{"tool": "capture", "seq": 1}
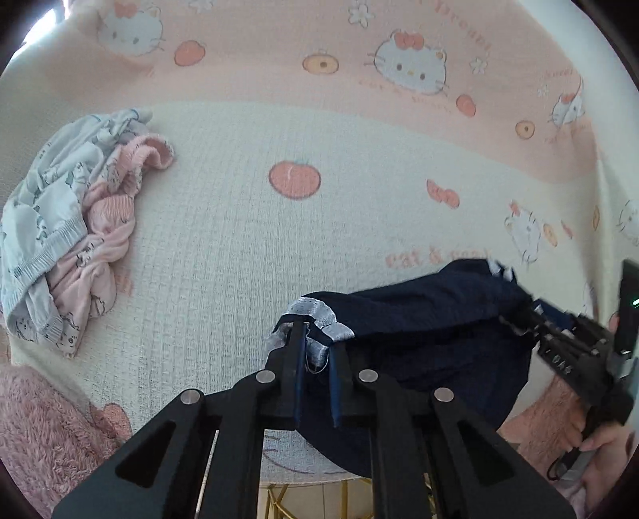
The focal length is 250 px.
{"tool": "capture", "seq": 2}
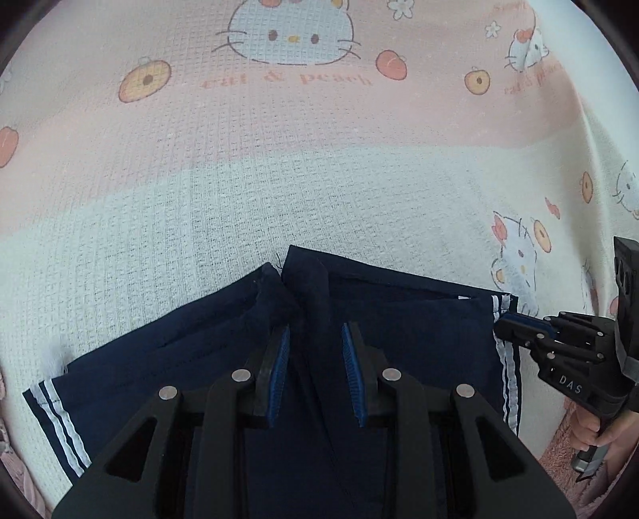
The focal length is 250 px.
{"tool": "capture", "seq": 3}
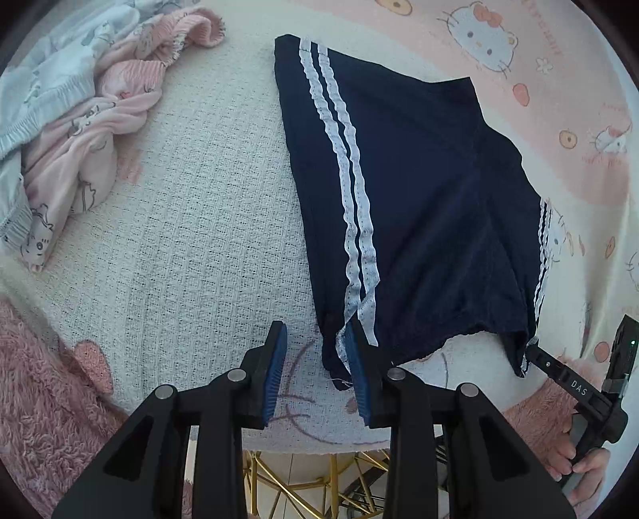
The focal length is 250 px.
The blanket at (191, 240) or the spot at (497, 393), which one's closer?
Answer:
blanket at (191, 240)
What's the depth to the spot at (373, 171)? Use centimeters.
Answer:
15.6
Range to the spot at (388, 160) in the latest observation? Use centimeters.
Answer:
16.1
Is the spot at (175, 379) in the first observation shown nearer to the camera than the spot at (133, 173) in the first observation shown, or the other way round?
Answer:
spot at (175, 379) in the first observation shown
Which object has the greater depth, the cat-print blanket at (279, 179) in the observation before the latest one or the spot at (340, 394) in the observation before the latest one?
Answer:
cat-print blanket at (279, 179) in the observation before the latest one
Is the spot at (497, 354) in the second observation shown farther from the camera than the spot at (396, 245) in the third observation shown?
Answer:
yes
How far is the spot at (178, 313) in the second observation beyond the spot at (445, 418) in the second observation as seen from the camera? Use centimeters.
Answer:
7.1
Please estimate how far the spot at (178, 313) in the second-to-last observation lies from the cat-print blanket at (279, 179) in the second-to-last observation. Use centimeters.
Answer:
12.9
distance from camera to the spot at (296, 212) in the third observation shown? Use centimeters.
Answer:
14.3
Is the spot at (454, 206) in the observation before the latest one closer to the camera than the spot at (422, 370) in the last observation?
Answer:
no
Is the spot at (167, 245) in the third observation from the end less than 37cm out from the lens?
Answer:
yes
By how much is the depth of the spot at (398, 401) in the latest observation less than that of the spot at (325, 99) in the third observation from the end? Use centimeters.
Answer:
26.2
